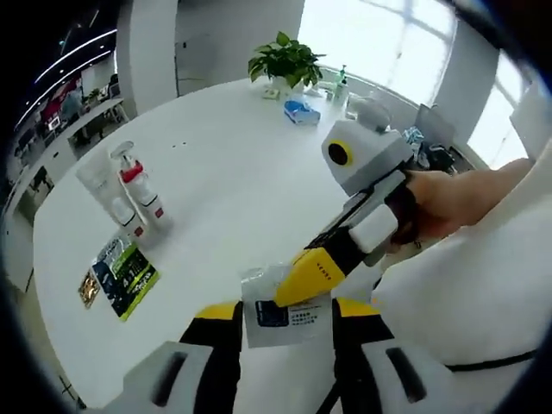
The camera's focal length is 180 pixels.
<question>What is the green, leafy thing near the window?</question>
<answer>It is a plant.</answer>
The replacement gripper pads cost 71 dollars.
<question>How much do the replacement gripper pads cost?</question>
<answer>71 dollars</answer>
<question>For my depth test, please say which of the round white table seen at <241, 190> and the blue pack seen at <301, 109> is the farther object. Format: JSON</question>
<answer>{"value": "blue pack"}</answer>
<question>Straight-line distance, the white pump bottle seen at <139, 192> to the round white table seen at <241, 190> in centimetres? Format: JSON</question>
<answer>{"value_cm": 20.4}</answer>
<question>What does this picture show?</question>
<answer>A gripper holds a small packet over a white table with bottles, packets and a leafy plant, while a hand holds another gripper nearby.</answer>
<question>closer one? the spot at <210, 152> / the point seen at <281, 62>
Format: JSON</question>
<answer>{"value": "spot at <210, 152>"}</answer>
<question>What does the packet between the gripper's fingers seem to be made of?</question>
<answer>It seems to be made of thin plastic.</answer>
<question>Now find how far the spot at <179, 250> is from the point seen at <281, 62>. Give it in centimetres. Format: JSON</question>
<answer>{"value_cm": 87.3}</answer>
